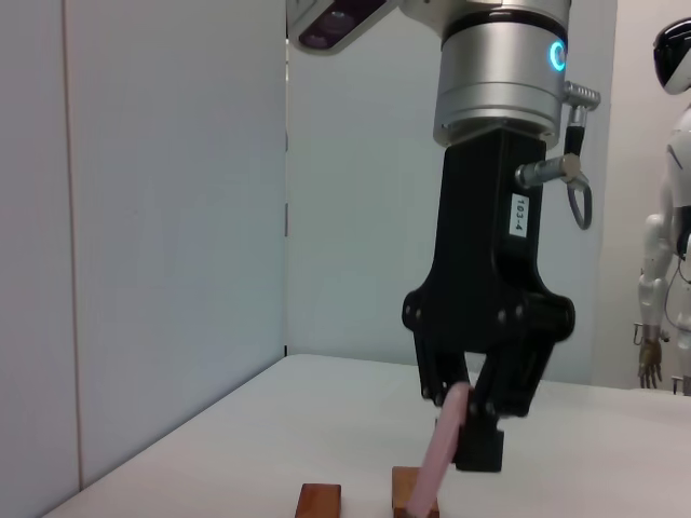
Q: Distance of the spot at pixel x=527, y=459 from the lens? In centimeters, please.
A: 57
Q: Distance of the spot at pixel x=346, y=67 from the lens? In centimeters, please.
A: 83
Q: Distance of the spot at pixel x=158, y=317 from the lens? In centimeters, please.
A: 59
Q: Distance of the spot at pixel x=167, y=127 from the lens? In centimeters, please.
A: 59
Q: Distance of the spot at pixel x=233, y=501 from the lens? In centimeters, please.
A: 50
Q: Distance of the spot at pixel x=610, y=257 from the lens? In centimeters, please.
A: 239
